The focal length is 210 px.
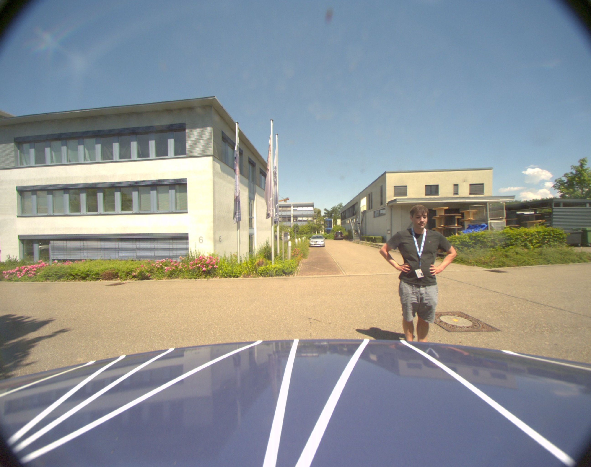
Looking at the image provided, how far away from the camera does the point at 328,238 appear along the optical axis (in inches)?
1905

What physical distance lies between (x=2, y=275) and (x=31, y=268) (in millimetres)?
1947

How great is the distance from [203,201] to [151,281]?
5262 millimetres

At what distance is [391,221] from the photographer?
26.4 metres

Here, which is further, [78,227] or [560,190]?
[560,190]

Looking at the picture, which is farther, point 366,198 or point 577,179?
point 366,198

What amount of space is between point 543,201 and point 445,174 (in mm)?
11079

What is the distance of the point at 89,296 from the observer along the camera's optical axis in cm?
681

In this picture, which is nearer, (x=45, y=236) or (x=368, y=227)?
(x=45, y=236)

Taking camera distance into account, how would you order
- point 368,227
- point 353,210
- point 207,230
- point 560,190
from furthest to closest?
1. point 353,210
2. point 368,227
3. point 560,190
4. point 207,230

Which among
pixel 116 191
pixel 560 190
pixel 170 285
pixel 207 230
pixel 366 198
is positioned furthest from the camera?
pixel 366 198

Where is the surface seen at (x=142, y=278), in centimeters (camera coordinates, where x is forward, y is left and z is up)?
(824, 611, -170)

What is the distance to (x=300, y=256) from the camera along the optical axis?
12495 mm

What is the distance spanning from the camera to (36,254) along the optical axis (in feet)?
51.1

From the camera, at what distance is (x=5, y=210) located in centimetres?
1391

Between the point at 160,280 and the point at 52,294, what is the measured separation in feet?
10.4

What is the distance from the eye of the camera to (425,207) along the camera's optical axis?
2602cm

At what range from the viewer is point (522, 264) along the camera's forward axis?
26.8 feet

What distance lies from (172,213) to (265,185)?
23.6ft

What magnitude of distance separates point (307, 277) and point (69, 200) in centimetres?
1655

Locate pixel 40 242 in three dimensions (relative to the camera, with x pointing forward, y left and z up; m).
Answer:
(13.88, 17.17, -0.42)

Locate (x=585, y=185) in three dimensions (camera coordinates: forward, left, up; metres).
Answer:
(19.20, -26.75, 4.65)

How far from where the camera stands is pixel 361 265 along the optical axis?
1067cm
